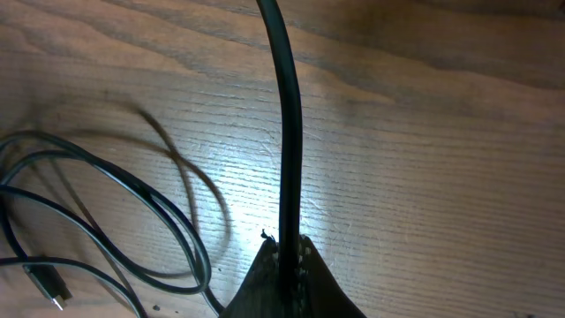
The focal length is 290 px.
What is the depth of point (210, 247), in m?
0.194
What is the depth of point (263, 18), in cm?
13.8
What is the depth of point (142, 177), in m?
0.183
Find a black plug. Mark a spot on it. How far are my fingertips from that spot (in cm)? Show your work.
Where the fingertips would meet: pixel (279, 263), depth ≈ 9.5 cm
Black plug: pixel (44, 275), depth ≈ 22.3 cm
Ahead = object depth − fingertip depth = 22.3 − 9.5 = 12.8 cm
Right of the fingertips ≈ -18.5 cm
Down from the fingertips ≈ 5.7 cm
Distance = √(ahead² + right² + down²) = √(12.8² + (-18.5)² + 5.7²) = 23.2 cm
